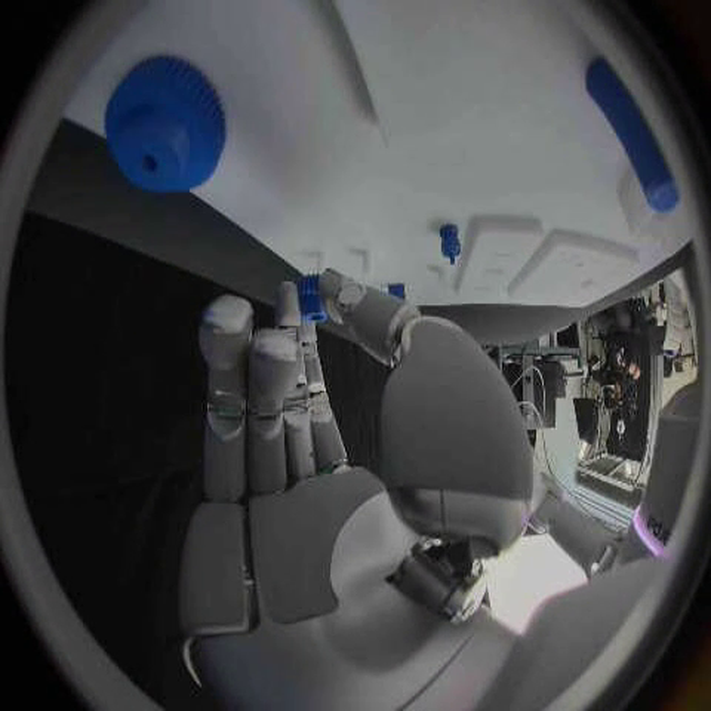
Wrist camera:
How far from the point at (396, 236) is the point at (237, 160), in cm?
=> 11.4 cm
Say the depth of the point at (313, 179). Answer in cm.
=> 9.3 cm
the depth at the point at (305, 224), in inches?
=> 5.2 in
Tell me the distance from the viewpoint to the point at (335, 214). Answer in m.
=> 0.121 m
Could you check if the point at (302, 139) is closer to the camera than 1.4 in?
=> Nope
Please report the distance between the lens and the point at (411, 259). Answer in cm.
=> 16.9 cm
